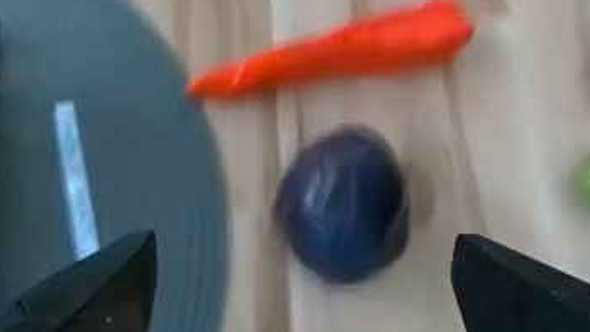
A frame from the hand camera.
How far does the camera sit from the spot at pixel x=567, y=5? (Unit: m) The range from the camera to the spot at pixel x=567, y=5 is 0.311 meters.
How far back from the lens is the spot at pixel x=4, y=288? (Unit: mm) The camera is separated from the spot at pixel x=4, y=288 by 240 millimeters.
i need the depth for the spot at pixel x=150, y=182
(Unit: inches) Along the camera's viewing axis, the spot at pixel x=150, y=182 is 10.3 inches out.
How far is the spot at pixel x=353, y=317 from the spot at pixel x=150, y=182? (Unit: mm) The spot at pixel x=353, y=317 and the spot at pixel x=150, y=182 sit about 114 millimeters from each other.
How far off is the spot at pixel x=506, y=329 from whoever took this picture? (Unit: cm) The spot at pixel x=506, y=329 has a depth from the camera of 8.9 centimeters.
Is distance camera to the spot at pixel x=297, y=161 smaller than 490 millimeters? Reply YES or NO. YES
